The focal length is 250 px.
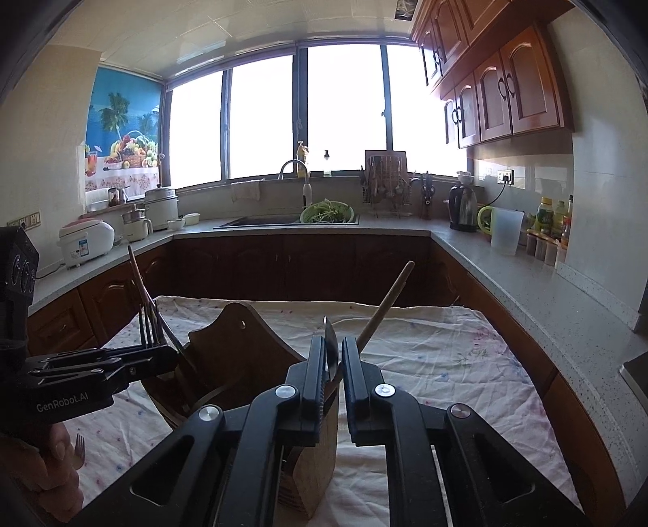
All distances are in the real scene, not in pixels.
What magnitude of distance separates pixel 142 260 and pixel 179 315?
85.2 centimetres

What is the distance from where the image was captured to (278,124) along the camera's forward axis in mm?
1666

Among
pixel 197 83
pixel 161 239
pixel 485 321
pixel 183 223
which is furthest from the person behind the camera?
pixel 197 83

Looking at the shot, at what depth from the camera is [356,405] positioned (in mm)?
74

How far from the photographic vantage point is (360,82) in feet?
4.820

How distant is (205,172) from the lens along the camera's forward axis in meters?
1.844

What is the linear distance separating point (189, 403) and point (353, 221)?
123.6 centimetres

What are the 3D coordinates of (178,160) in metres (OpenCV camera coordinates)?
(-1.399, -1.094, 1.818)

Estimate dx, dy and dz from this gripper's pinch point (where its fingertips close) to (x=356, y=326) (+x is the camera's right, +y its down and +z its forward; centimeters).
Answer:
(4.9, 5.1, 31.7)

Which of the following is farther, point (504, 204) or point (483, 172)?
point (483, 172)

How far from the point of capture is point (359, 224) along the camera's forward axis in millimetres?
1214

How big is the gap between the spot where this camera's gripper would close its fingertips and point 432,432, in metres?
0.074

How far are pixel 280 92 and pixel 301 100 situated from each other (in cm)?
21.4

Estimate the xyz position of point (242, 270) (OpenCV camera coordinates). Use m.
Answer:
(-0.465, -0.040, 1.290)

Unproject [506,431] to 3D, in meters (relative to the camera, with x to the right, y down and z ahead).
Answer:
(0.217, 0.188, 0.204)

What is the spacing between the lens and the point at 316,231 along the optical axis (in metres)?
1.169

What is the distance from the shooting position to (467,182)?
151.2 cm

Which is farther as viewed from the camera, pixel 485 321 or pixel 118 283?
pixel 118 283

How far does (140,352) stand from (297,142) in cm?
188.2

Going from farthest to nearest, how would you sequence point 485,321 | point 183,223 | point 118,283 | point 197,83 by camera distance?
point 197,83
point 183,223
point 118,283
point 485,321

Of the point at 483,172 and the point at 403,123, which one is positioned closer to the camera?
the point at 483,172

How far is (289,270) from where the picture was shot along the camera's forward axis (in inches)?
49.46

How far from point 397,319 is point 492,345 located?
0.622 ft

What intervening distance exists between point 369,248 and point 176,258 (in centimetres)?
113.3

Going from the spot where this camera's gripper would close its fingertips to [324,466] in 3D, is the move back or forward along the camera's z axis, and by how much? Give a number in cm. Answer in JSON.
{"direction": "forward", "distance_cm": 2.2}

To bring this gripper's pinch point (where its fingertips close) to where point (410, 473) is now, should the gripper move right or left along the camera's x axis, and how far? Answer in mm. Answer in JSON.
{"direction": "right", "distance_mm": 18}

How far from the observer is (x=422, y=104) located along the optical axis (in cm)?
146.7
